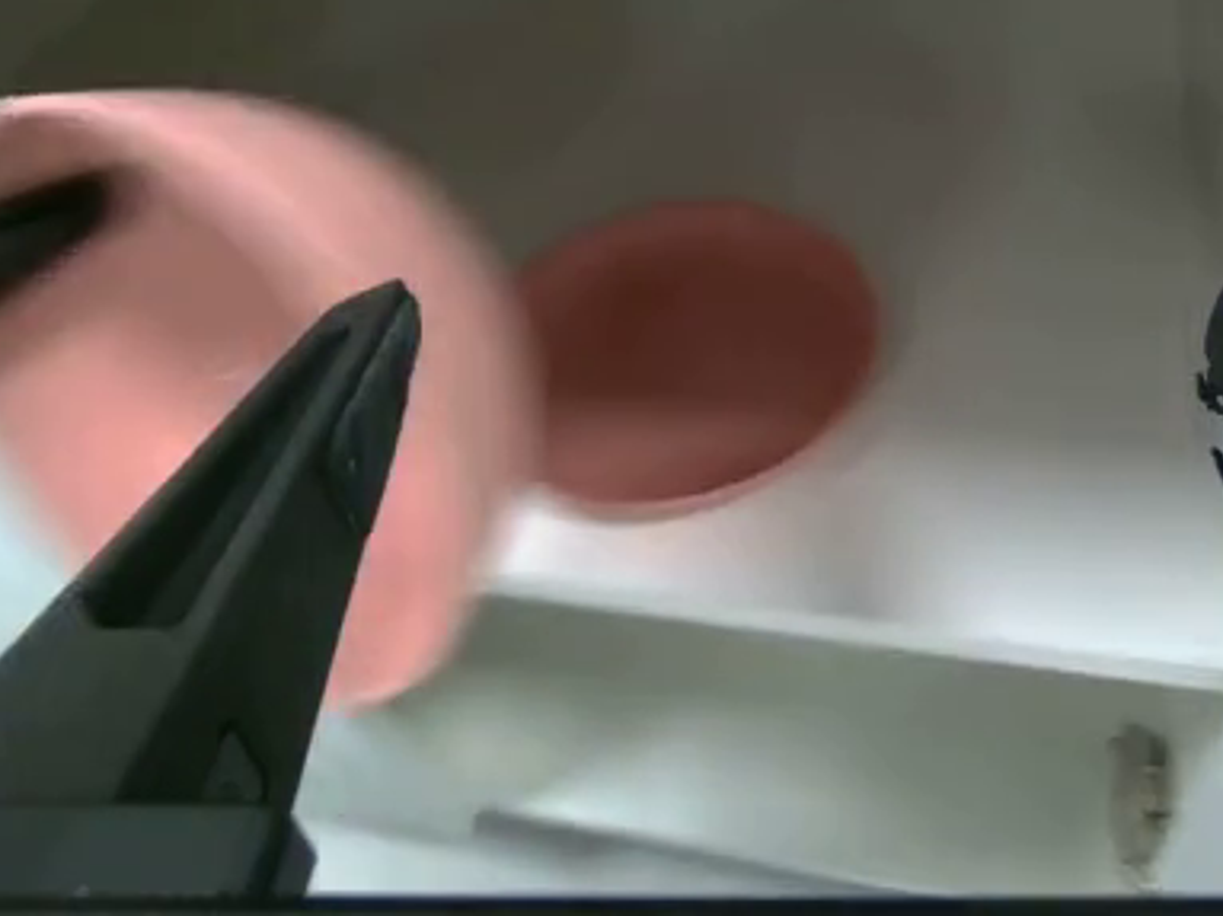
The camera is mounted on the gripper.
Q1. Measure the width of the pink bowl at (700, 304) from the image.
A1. 5.1 in

